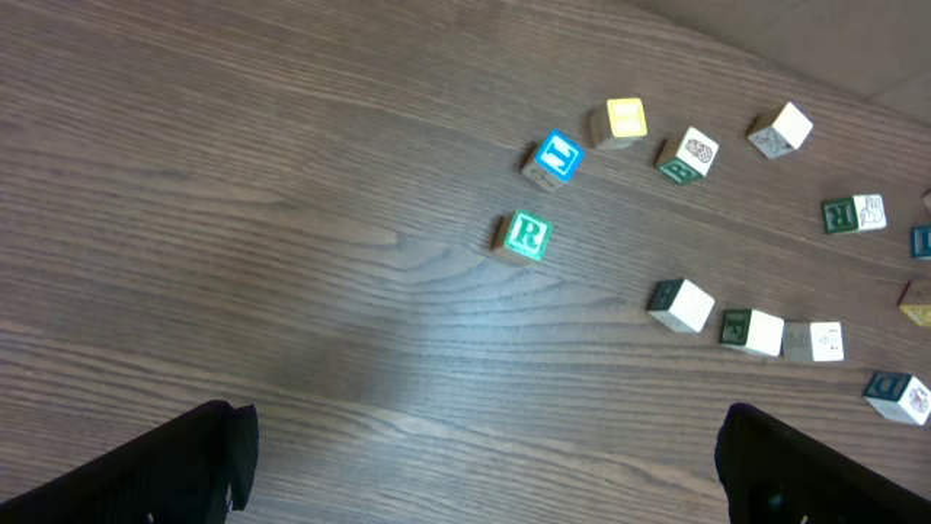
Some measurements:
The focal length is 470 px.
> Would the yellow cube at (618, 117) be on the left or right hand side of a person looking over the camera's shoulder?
right
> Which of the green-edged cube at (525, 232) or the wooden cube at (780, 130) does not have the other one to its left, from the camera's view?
the green-edged cube
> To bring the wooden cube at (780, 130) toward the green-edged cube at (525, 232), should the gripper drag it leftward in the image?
yes
